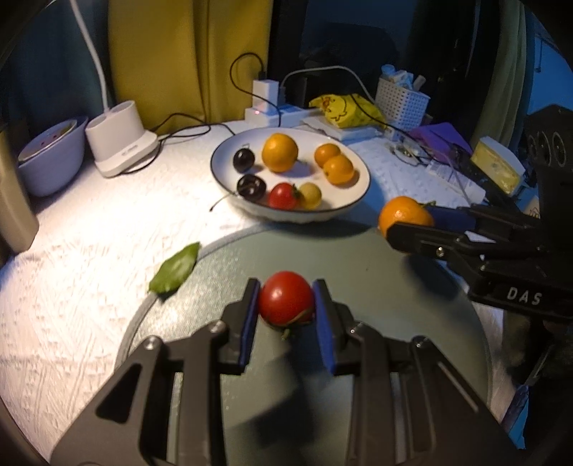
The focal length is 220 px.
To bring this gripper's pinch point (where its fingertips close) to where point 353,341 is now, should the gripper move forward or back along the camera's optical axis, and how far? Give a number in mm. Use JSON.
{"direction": "back", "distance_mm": 56}

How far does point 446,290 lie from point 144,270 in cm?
27.5

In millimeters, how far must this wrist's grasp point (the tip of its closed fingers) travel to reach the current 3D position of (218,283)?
54

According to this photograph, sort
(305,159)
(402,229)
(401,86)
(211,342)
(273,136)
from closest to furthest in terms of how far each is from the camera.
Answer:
(211,342)
(402,229)
(273,136)
(305,159)
(401,86)

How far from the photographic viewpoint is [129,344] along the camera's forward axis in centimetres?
10.8

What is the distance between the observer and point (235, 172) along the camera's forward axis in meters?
0.235

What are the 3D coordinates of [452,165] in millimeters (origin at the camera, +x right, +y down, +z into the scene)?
(305, -120, 302)

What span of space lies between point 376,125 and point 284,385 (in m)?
0.442

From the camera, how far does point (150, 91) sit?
0.820ft

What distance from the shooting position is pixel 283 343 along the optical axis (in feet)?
0.426

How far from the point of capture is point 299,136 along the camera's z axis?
0.950 feet

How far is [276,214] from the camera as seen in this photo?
180mm

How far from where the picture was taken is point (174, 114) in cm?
31.2

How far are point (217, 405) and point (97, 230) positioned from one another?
8.66 inches

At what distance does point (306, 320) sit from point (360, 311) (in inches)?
2.62

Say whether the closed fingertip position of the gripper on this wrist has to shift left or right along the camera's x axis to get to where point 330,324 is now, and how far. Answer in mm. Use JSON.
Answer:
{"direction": "right", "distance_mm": 18}

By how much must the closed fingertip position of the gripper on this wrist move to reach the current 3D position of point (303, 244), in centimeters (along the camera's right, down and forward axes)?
(1.6, -2.4, 5.6)

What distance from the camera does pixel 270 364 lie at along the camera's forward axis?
0.120 meters

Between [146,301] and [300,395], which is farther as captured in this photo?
[146,301]

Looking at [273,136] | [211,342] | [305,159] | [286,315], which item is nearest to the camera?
[211,342]

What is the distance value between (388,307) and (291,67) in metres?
0.471

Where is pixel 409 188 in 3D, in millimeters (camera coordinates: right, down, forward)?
(179, -62, 276)

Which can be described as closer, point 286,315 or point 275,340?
point 286,315

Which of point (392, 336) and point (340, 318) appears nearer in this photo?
point (340, 318)

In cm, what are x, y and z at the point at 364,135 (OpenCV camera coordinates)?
(14.7, -17.8, 36.0)

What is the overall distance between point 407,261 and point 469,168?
0.324 meters

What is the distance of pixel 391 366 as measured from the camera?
0.204ft
